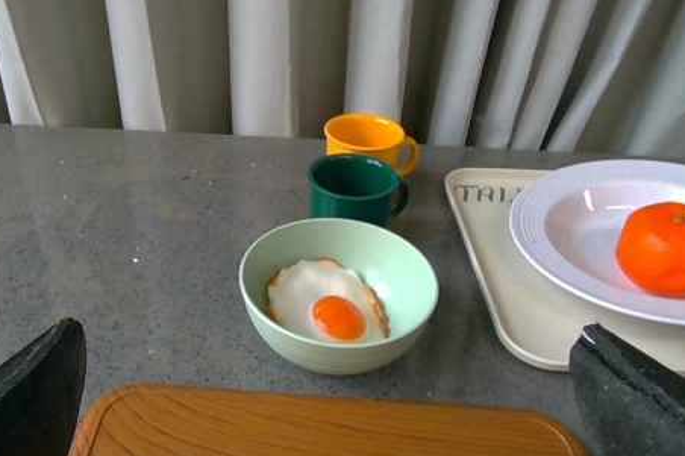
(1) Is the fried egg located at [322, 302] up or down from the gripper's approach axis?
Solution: down
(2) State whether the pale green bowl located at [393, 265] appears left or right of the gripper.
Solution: right
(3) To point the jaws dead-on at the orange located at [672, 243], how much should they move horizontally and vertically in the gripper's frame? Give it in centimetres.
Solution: right 28.4 cm, then down 16.7 cm
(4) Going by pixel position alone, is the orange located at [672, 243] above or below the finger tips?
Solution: above
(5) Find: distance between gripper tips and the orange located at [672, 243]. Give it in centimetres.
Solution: 43.8 cm
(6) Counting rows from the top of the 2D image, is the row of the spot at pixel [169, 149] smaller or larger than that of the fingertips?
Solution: smaller
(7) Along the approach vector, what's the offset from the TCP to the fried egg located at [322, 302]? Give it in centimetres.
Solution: 25.5 cm
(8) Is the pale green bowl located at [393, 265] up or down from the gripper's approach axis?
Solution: down
